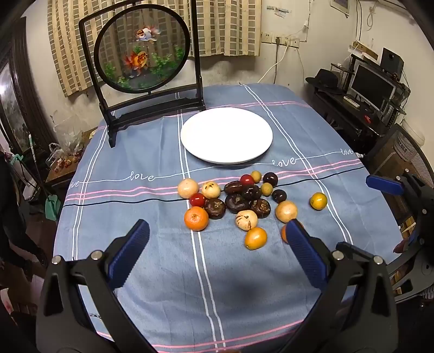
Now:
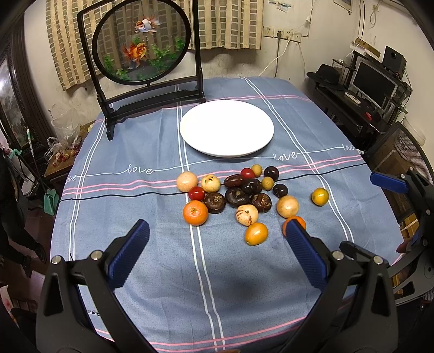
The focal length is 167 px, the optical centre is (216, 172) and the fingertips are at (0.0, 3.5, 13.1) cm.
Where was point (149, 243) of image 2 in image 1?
[151, 247]
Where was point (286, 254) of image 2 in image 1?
[285, 258]
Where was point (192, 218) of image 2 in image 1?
[193, 224]
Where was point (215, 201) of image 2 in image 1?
[215, 206]
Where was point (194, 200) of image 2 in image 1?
[195, 206]
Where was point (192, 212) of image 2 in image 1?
[193, 218]
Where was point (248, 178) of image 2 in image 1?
[247, 184]
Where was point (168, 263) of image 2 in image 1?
[170, 268]
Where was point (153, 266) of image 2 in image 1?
[155, 270]
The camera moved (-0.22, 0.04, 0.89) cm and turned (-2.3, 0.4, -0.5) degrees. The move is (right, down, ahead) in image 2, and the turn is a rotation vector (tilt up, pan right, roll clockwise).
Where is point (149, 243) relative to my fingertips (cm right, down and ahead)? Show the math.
Match in image 1: (151, 247)
Lens distortion: too large to triangulate
Depth by eye ~ 27.4 cm
Right of the camera ~ -12.6 cm
Down from the camera ~ 13.4 cm
Offset = (right, down, depth) - fingertips = (-12.6, 13.4, 27.4) - (0.0, 3.5, 13.1) = (-12.6, 9.9, 14.3) cm
Between the fingers? no
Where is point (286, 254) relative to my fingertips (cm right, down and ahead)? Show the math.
Match in image 1: (285, 258)
Lens distortion: too large to triangulate
Depth by eye ~ 25.6 cm
Right of the camera ~ 12.6 cm
Down from the camera ~ 14.9 cm
Offset = (right, down, depth) - fingertips = (12.6, 14.9, 25.6) - (0.0, 3.5, 13.1) = (12.6, 11.4, 12.5) cm
Between the fingers? no
